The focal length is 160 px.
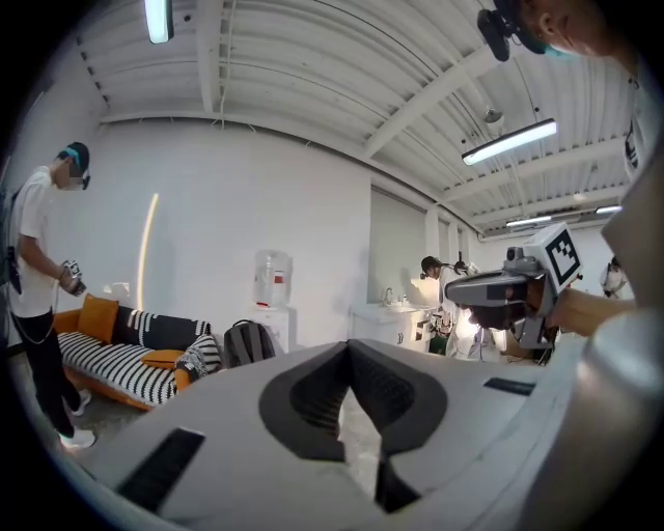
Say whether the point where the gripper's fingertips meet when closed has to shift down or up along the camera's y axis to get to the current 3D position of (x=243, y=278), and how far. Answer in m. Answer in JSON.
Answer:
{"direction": "down", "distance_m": 0.096}

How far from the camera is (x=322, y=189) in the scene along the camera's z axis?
1.634 metres

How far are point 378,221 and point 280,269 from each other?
153.2 centimetres

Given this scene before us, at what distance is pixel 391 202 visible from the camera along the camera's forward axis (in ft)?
7.576

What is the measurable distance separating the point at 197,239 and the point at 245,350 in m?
1.021

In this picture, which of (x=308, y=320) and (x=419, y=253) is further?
(x=419, y=253)

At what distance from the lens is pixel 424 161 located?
1.801m

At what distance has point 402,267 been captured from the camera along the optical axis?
2312mm

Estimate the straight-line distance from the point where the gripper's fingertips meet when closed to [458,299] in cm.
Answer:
17.8

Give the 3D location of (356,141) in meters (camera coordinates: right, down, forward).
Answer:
(0.219, -1.489, 1.650)

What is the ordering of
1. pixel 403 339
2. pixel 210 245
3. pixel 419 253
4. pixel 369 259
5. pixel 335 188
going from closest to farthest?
pixel 210 245, pixel 403 339, pixel 335 188, pixel 369 259, pixel 419 253

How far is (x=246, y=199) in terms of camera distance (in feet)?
4.217

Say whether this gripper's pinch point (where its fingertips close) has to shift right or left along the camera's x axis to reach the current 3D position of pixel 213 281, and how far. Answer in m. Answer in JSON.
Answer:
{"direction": "left", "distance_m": 1.089}

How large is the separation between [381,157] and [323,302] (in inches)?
77.81

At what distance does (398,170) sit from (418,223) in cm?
106.8

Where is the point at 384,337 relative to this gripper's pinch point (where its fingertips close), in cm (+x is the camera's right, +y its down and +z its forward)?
(41.3, 64.8, 121.6)

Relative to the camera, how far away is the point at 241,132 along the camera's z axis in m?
1.238

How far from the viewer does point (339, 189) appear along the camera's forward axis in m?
1.735

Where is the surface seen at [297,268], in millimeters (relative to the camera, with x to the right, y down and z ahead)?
(-397, 62, 1472)

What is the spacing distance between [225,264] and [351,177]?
169.6 cm

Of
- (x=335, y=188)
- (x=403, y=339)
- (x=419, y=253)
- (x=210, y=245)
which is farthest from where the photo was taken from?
(x=419, y=253)

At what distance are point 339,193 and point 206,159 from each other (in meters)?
1.468

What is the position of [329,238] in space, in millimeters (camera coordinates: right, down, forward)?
(-97, -252, 1644)

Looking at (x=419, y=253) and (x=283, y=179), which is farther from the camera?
(x=419, y=253)

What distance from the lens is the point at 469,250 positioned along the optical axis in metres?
3.301

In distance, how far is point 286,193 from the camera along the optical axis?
1461 mm

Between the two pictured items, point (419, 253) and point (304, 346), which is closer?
point (304, 346)
